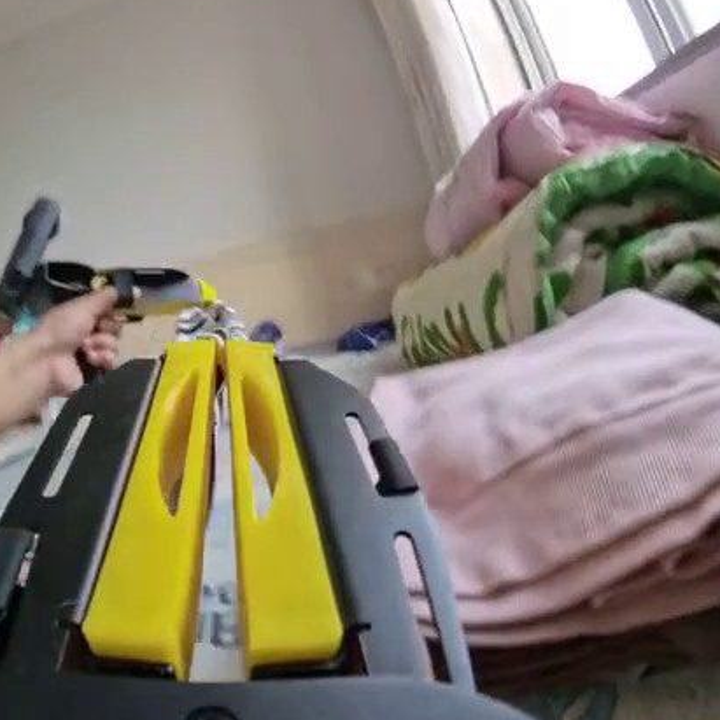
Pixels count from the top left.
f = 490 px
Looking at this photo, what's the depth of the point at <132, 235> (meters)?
3.452 m
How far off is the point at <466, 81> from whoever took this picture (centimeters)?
275.9 cm
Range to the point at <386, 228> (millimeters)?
3702 mm
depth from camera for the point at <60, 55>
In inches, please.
126.1 in
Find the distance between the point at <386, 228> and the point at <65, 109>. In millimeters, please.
2817 mm
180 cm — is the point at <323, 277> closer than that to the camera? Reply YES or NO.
NO
